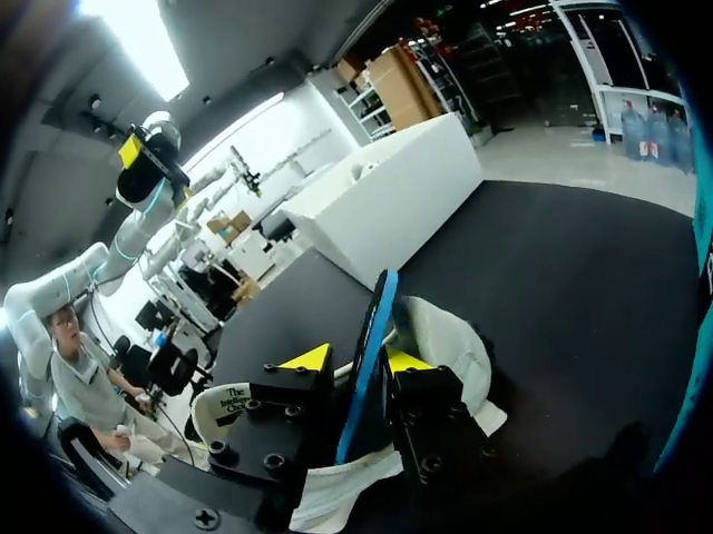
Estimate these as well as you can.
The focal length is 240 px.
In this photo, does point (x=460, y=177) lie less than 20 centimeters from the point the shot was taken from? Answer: no
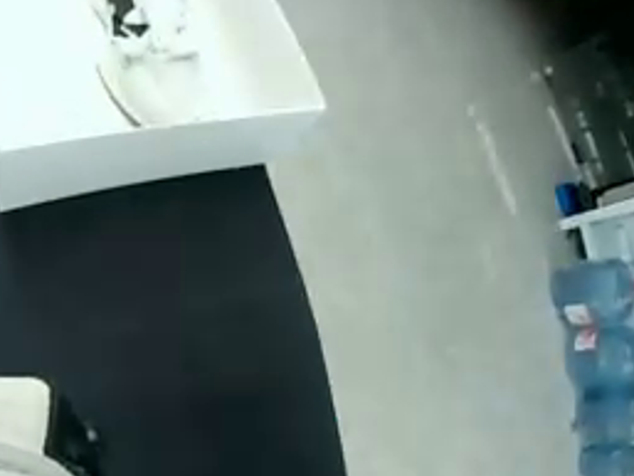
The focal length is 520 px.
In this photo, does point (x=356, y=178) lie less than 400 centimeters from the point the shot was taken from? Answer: yes
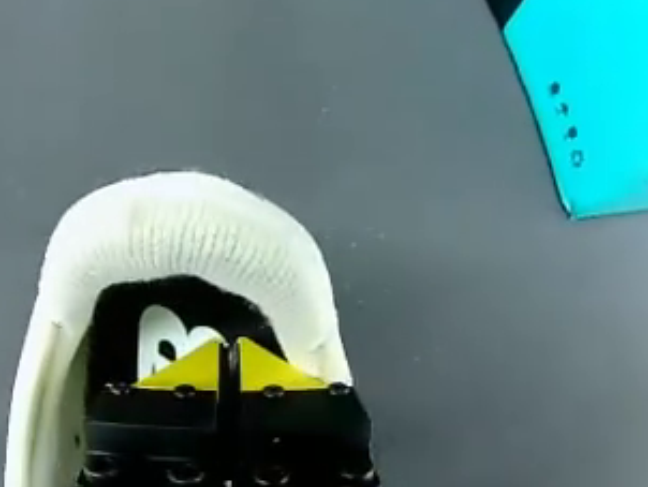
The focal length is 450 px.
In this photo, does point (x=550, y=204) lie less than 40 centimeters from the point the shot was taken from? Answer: yes
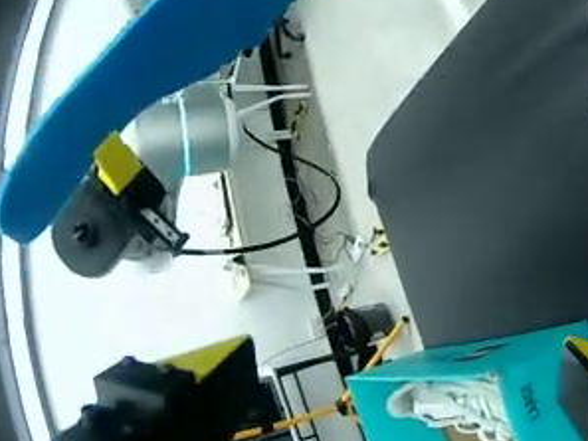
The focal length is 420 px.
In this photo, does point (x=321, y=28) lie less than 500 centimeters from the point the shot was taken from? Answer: yes
